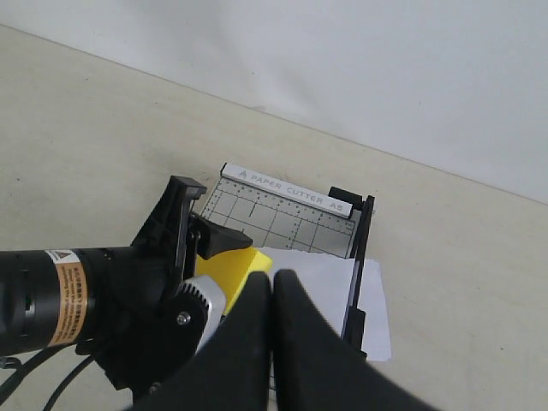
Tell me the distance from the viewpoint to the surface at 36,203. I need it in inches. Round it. 21 in
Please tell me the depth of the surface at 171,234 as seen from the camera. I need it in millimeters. 292 mm
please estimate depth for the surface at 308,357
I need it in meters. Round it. 0.08 m
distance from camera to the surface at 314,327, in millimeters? 86 mm
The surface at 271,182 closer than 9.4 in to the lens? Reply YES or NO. NO
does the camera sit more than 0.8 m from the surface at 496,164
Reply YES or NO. NO
